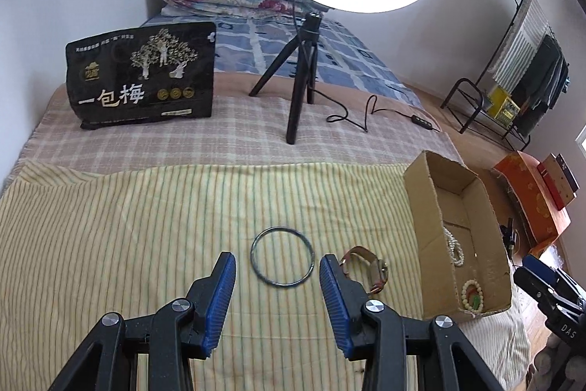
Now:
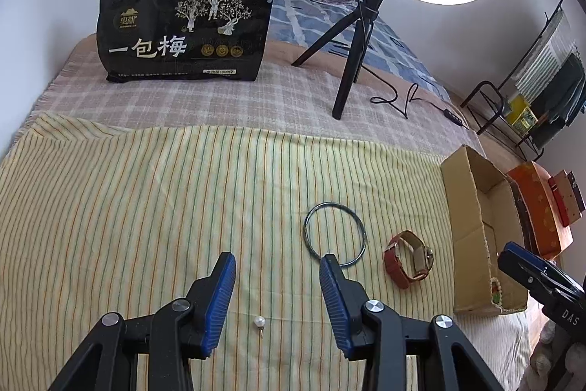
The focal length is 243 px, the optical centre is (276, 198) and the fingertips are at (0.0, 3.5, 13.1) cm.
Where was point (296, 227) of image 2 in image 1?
[243, 253]
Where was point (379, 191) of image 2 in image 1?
[330, 210]
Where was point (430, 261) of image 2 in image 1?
[386, 274]
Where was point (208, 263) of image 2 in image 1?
[166, 287]
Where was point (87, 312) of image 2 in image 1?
[73, 331]
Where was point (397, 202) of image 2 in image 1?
[350, 218]
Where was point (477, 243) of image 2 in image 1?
[441, 250]
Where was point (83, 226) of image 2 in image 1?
[66, 259]
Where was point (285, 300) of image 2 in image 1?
[235, 318]
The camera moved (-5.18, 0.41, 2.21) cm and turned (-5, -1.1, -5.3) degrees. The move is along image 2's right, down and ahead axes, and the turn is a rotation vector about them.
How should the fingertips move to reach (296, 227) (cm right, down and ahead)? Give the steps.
Same point in image 1: (243, 253)
Lens distortion: small
Corrected for the turn = (243, 253) rotated by (5, 1.1, 5.3) degrees = (244, 228)
Shift in x = 244 - 296 = -52 px
Pixels from centre = 244 - 276 = -32 px
Depth = (focal length * move right - pixels from centre * move ahead) / shift = (243 * (-5.18) - (-32) * 2.21) / (-52) = (-1258.74 - (-70.72)) / (-52) = -1188.02 / (-52) = 22.8 cm
Right of the camera = (x - centre x) * depth / focal length = (296 - 276) * 22.8 / 243 = 1.9 cm
Down from the camera = (y - centre y) * depth / focal length = (227 - 198) * 22.8 / 243 = 2.7 cm
From the fingertips = (right, down, depth) - fingertips = (1.9, 2.7, 22.8) - (0.0, 3.5, 13.1) = (1.9, -0.8, 9.7) cm
Between the fingers? no
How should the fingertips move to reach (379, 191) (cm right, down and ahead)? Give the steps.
Same point in image 1: (330, 210)
Lens distortion: too large to triangulate
Depth: about 27.6 cm
Right of the camera: about 12.6 cm
Down from the camera: about -0.9 cm
From the fingertips = (right, down, depth) - fingertips = (12.6, -0.9, 27.6) - (0.0, 3.5, 13.1) = (12.6, -4.4, 14.5) cm
Between the fingers? no
